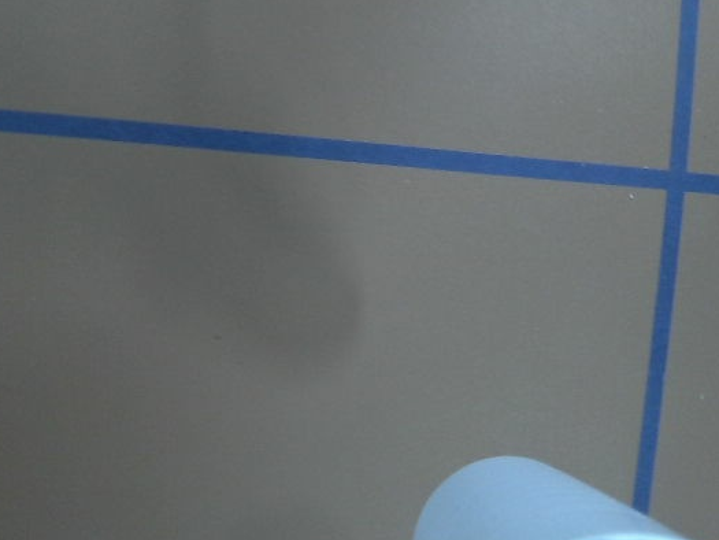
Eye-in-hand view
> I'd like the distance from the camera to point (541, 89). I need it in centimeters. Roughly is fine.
33 cm
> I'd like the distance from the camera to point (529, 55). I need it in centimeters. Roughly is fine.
33 cm
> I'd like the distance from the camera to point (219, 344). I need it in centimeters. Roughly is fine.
33 cm
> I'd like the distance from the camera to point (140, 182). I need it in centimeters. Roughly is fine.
32 cm
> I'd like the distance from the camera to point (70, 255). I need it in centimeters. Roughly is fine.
33 cm
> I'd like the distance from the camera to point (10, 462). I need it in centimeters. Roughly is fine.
33 cm
